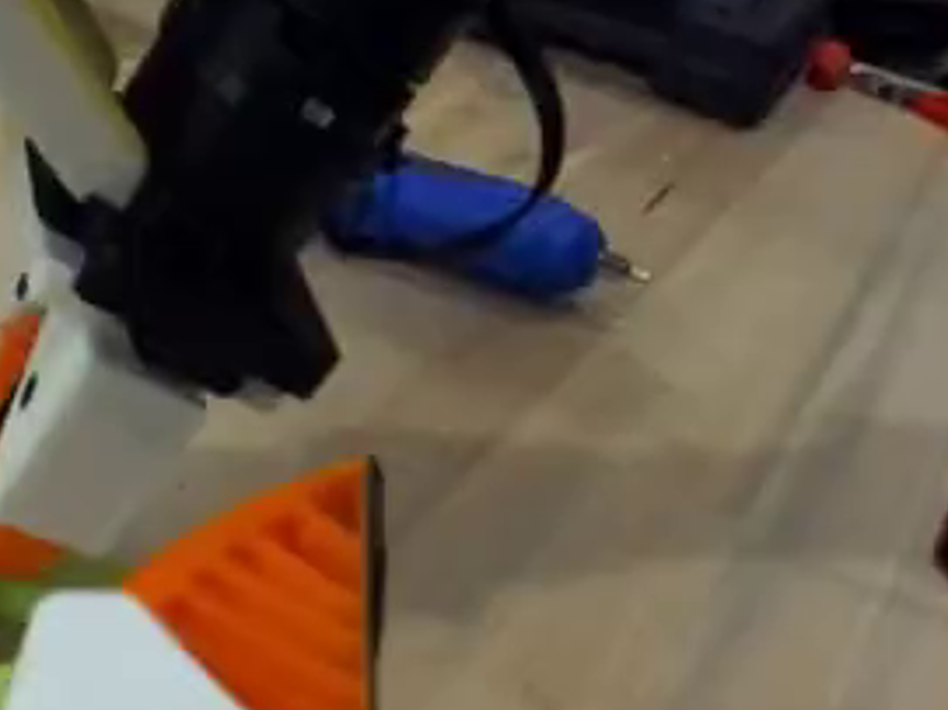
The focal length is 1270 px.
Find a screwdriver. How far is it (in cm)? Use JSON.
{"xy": [425, 208], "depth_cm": 56.0}
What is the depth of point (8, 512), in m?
0.315
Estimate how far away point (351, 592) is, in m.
0.172
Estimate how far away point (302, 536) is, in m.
0.179
